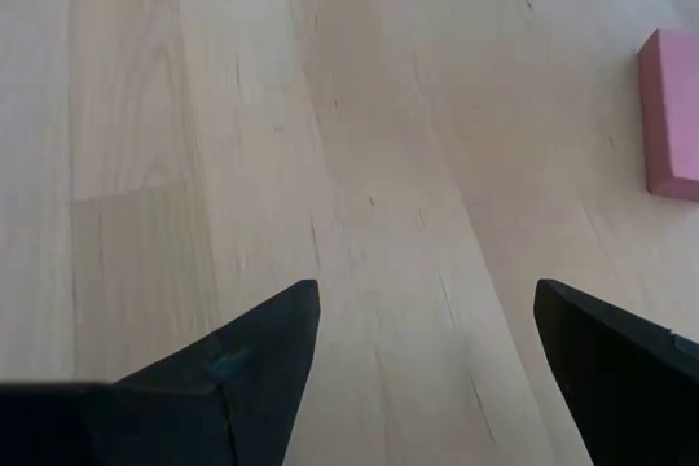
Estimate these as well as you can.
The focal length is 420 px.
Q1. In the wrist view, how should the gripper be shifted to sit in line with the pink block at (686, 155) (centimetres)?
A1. right by 10.3 centimetres, up by 2.7 centimetres

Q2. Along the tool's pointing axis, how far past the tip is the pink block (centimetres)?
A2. 6.4 centimetres

